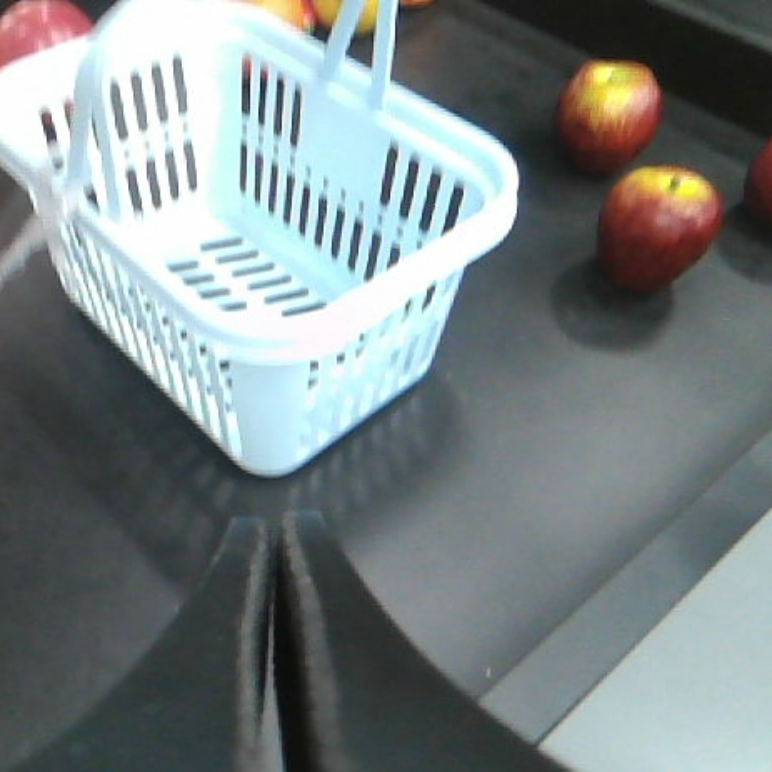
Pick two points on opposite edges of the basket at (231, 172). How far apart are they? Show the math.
Actual size ≈ 27.8 cm
Opposite edges: (57, 47), (444, 324)
Apparent size = √((444 - 57)² + (324 - 47)²) = 476 px
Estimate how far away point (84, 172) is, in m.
0.393
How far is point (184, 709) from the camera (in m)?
0.070
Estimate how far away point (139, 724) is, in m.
0.068
